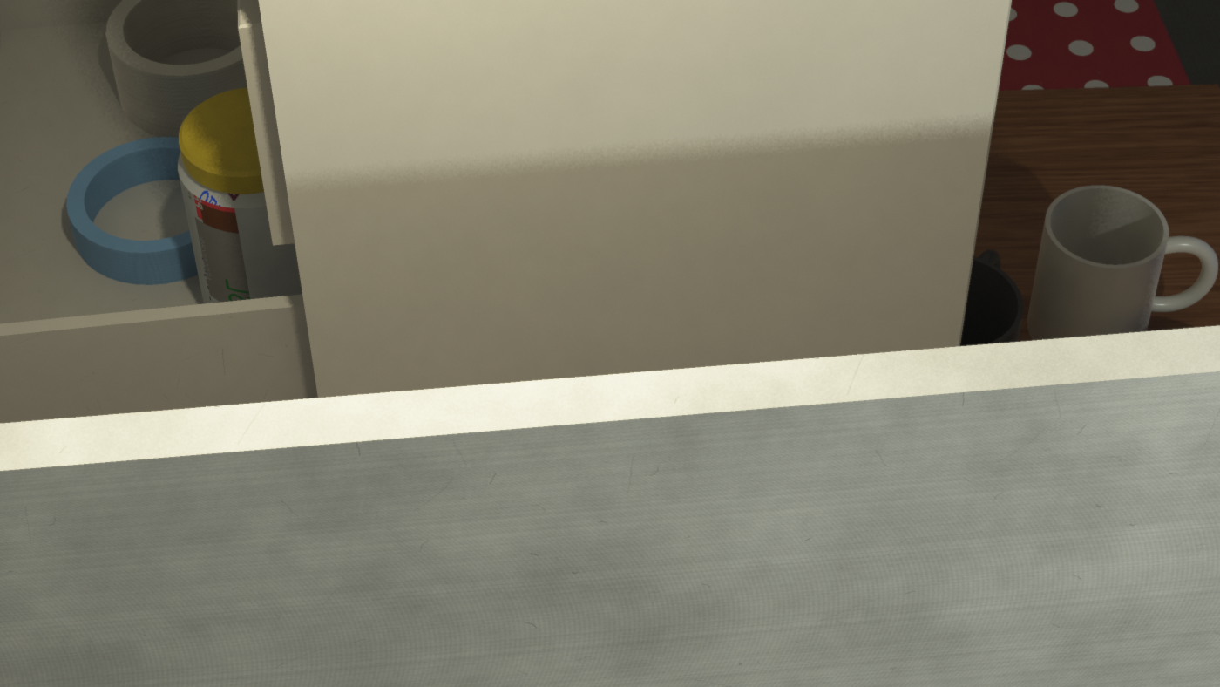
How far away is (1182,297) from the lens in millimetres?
1388

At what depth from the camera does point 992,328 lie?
1353 millimetres

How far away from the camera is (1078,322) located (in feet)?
4.461

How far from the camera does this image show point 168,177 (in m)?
1.271

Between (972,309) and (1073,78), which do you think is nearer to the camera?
(972,309)

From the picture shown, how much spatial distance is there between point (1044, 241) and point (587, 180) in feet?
1.483

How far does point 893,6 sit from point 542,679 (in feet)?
1.095

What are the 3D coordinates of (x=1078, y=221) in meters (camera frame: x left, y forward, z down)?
(-0.291, 1.390, -0.075)

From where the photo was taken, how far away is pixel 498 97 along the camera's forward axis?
953mm

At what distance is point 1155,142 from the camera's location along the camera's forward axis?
60.37 inches

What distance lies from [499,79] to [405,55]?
0.139 feet

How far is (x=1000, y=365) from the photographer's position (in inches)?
28.28

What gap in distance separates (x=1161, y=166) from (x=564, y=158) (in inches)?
26.14

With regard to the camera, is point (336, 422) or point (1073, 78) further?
point (1073, 78)

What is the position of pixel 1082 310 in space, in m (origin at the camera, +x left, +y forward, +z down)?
(-0.285, 1.352, -0.020)

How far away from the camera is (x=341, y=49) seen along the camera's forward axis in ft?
3.030

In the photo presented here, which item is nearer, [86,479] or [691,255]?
[86,479]
